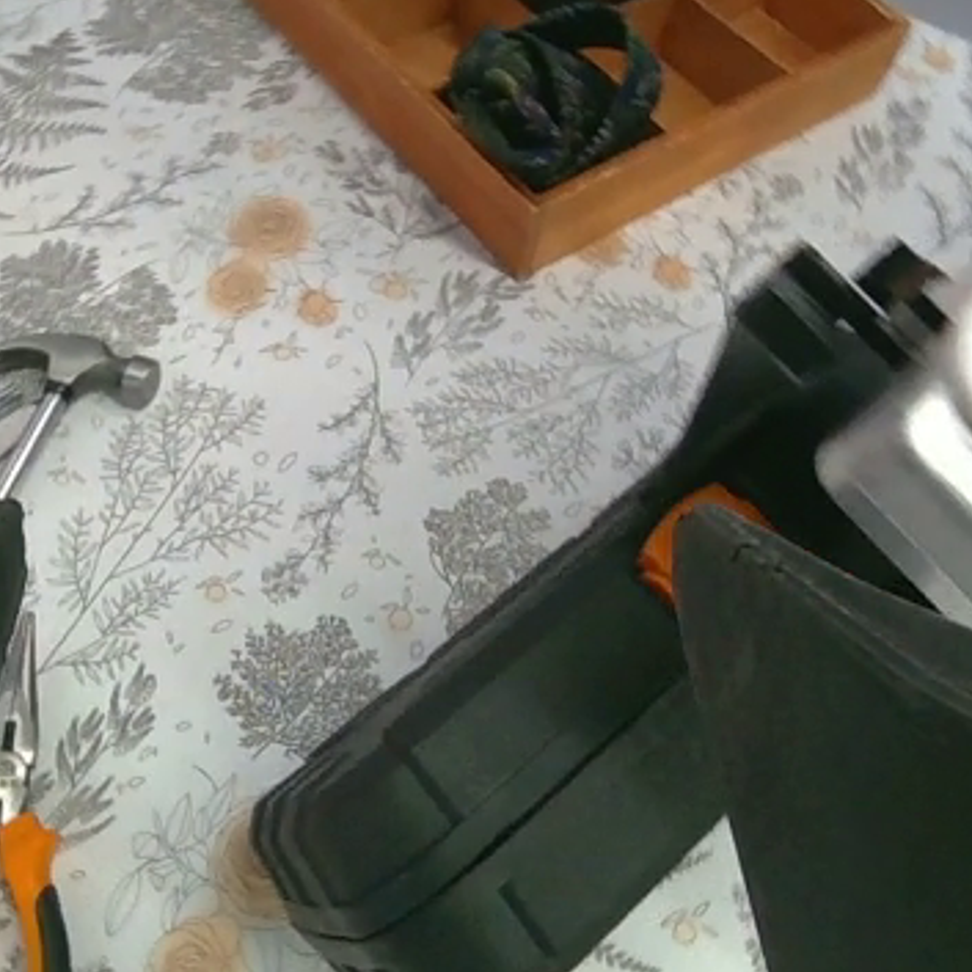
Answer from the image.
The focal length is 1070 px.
If we want the gripper farther from the orange handle at (23,841), do we nudge it right or left?
Right
Horizontal direction for moving the orange handle at (23,841) to the tool case at (458,846)? (left/right)
Right
Would the fingertips end up short of the orange handle at (23,841) if the gripper moved forward exactly 0.05 metres? (yes/no)
No
